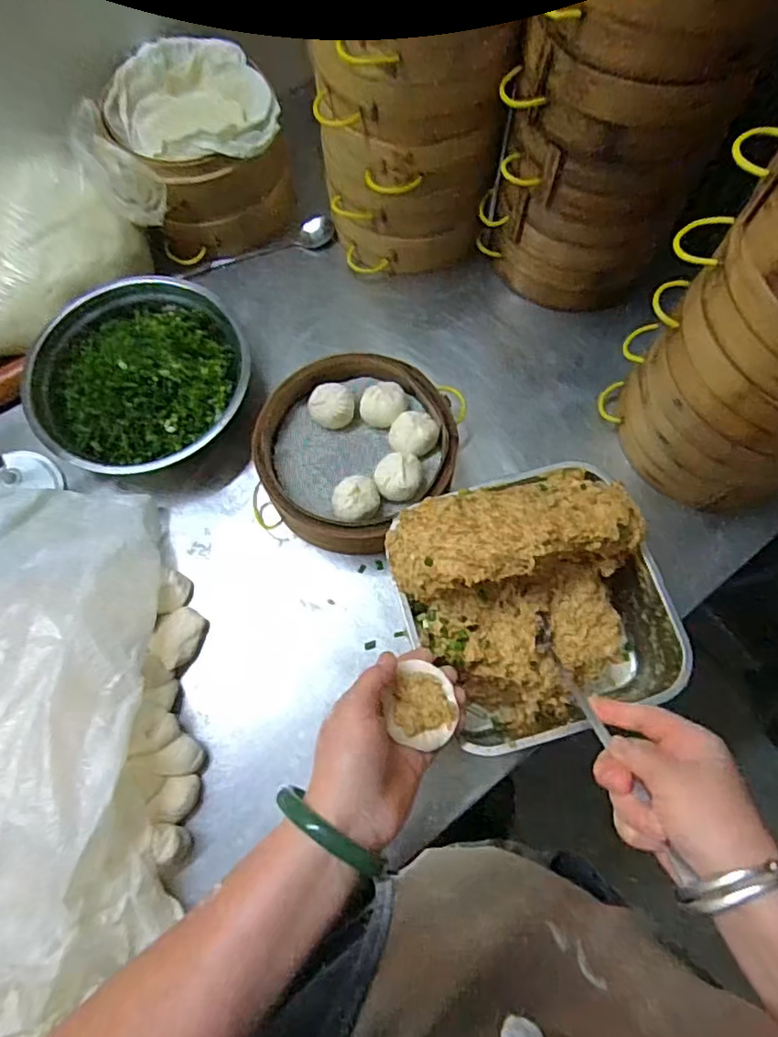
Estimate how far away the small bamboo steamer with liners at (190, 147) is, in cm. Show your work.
Endpoints: (152, 41), (260, 248)
Real size ≈ 24.9 cm
Size in pixels = √((260 - 152)² + (248 - 41)²) = 233 px
Focal length ≈ 600 px
Depth = focal length · real size / size in pixels = 600 · 24.9 / 233 = 64.1 cm
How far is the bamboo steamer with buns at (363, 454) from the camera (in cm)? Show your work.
Endpoints: (250, 454), (458, 454)
Real size ≈ 19.2 cm
Size in pixels = 458 - 250 = 208 px
Depth = focal length · real size / size in pixels = 600 · 19.2 / 208 = 55.4 cm
